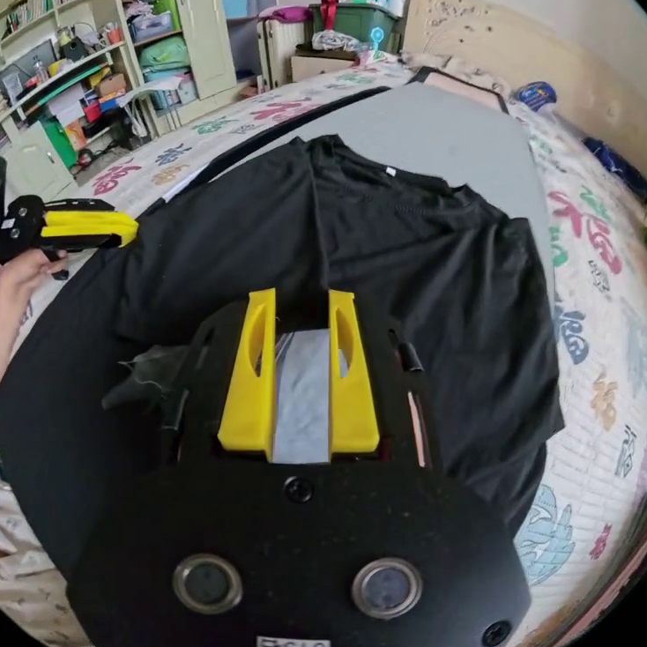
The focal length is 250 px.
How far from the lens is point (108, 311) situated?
23.2 cm

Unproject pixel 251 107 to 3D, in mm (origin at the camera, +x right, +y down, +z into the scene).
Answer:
(-223, -700, 589)

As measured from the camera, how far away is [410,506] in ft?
0.15

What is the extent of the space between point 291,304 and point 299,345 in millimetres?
45

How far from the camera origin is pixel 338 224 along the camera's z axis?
29.6cm

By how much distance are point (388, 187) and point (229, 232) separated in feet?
0.77

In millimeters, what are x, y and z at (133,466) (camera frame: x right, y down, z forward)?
(-171, 139, 167)

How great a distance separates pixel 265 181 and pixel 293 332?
10.08 inches

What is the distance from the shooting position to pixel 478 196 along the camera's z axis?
315 millimetres

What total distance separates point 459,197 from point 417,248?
138 millimetres

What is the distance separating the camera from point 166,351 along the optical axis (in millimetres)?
217

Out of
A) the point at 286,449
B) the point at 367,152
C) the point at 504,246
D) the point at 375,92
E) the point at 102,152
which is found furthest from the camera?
the point at 102,152

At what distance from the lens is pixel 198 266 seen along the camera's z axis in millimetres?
264

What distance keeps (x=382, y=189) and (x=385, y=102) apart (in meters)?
0.55

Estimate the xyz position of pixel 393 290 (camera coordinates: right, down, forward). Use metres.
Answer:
(0.073, -0.033, 0.252)

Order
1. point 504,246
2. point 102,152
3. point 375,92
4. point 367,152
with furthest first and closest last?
point 102,152 > point 375,92 > point 367,152 > point 504,246

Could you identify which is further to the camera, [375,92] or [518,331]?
[375,92]

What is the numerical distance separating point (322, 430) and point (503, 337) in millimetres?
203

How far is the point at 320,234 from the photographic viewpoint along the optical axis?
284 mm

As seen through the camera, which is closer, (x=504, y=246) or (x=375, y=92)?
(x=504, y=246)

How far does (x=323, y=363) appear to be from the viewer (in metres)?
0.22

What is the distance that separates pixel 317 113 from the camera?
1.625 ft

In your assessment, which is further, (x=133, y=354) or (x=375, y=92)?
(x=375, y=92)
